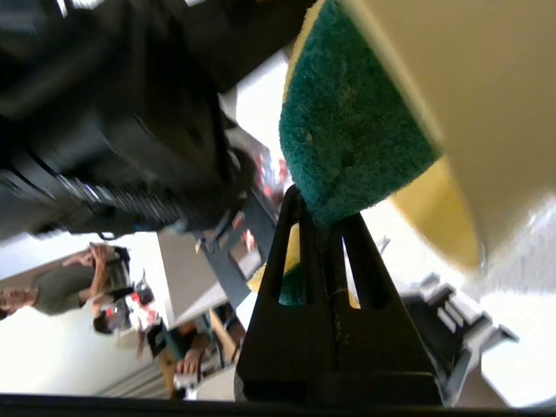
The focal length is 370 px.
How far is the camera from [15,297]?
299.7 centimetres

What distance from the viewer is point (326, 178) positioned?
0.331 ft

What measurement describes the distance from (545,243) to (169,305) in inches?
63.20

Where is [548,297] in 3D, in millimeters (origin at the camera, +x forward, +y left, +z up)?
(210, -155, -51)

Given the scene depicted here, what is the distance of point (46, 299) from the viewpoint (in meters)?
3.06

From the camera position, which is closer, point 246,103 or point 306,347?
point 306,347

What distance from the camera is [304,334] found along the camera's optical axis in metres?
0.08

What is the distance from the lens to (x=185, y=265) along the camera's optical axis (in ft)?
5.20

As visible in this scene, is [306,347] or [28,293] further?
[28,293]

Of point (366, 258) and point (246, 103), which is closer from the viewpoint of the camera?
point (366, 258)

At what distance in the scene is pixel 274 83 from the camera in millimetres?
350

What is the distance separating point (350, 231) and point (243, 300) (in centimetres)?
47.0

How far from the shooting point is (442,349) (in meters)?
0.71

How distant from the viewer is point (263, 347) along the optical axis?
0.251ft

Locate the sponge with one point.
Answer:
(341, 135)

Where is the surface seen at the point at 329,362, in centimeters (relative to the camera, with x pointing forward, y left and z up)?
(7.4, -1.0, -3.1)

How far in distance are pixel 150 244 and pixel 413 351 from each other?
153.5cm

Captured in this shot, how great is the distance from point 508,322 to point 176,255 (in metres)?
1.42
